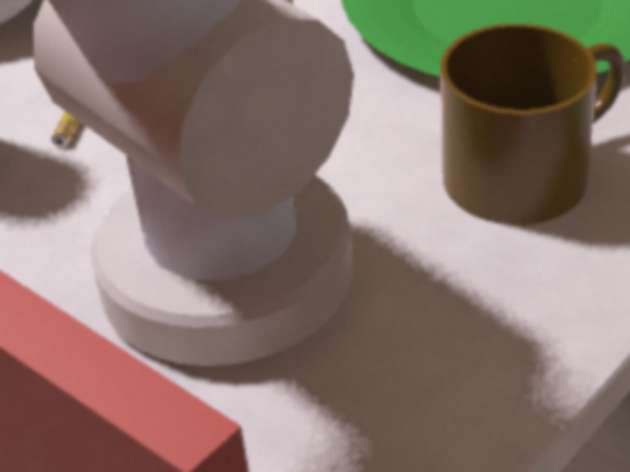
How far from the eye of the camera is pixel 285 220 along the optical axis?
25.60 inches

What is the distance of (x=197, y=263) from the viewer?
641mm

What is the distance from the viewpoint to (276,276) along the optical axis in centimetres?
64.5

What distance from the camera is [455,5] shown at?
0.872 meters

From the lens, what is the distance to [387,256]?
0.700 meters

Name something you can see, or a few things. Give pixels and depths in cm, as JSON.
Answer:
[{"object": "mug", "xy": [522, 147], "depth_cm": 67.3}]

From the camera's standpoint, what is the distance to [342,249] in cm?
65.9

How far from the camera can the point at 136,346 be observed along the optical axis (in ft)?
2.167

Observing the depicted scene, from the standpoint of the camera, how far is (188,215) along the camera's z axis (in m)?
0.620
